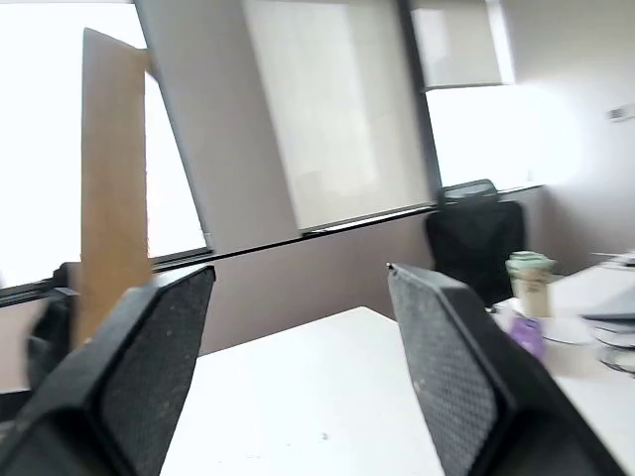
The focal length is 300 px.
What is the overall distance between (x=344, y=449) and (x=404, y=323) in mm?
479

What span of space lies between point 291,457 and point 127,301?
1.678ft

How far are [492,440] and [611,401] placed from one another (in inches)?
25.04

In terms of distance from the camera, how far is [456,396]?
6.4cm

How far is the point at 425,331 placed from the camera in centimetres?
7.8

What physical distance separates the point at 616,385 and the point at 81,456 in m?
0.730

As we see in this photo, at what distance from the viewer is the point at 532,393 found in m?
0.050

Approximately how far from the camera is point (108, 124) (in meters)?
0.165

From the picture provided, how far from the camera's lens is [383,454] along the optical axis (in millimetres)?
454

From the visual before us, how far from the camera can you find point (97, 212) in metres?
0.163

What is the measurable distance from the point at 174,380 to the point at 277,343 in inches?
33.25

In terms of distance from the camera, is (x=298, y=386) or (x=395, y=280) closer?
(x=395, y=280)

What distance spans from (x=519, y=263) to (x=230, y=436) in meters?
0.786

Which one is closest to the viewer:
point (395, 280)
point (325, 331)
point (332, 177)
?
point (395, 280)

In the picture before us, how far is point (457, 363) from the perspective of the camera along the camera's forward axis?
0.207ft

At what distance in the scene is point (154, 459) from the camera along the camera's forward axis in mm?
69

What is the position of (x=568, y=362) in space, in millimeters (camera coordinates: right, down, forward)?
(500, 205, 578)

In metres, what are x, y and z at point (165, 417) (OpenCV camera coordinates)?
(-0.035, 0.040, 0.075)

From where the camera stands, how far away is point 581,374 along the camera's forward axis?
537 mm

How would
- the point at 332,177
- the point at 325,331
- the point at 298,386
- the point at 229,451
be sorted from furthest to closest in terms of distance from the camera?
the point at 332,177 → the point at 325,331 → the point at 298,386 → the point at 229,451

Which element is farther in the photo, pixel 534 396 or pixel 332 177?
pixel 332 177

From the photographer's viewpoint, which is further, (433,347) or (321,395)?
(321,395)

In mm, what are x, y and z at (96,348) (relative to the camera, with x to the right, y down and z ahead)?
(-42, 19, 61)
